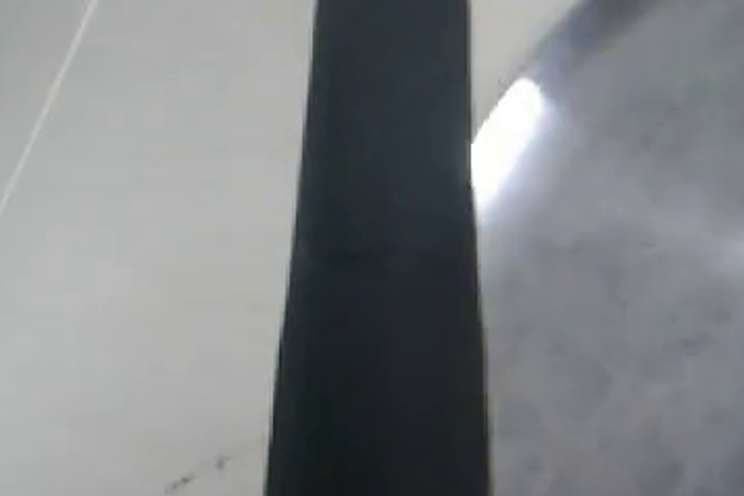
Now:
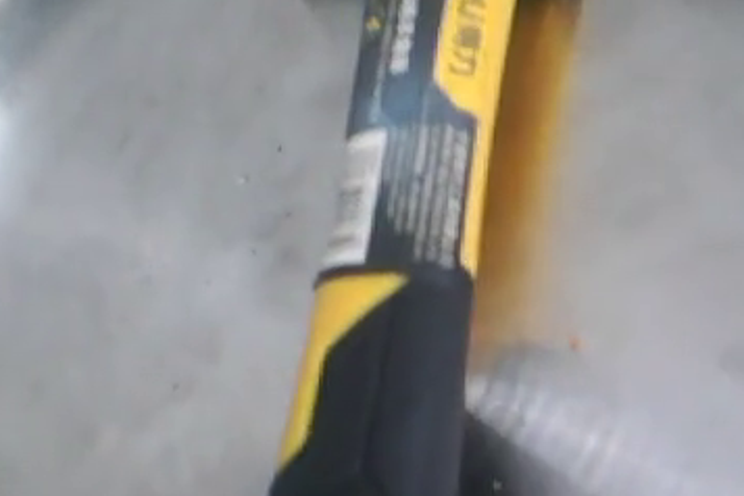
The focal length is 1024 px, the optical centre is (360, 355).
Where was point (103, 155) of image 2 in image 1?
[626, 153]
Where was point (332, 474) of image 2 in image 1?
moved
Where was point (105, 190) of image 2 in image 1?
[627, 182]
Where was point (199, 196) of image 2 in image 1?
[716, 184]
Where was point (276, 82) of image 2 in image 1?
out of view
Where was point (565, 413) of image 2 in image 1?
out of view
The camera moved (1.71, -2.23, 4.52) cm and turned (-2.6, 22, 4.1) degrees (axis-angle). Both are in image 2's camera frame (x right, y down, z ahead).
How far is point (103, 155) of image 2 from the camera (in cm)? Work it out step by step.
Match in image 1: (626, 153)
Lens distortion: small
Corrected for the turn = (626, 153) rotated by (2.6, -22, -4.1) degrees = (211, 104)
Shift in x = 211 - 103 = 108 px
Pixels from centre = 211 - 360 = -149 px
Depth = (focal length * move right - pixels from centre * move ahead) / shift = (1024 * 1.71 - (-149) * 4.52) / 108 = (1751.04 - (-673.48)) / 108 = 2424.52 / 108 = 22.4 cm
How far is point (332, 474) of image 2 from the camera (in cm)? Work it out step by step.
Match in image 1: it moved, so can't triangulate
Depth ~ 13.3 cm
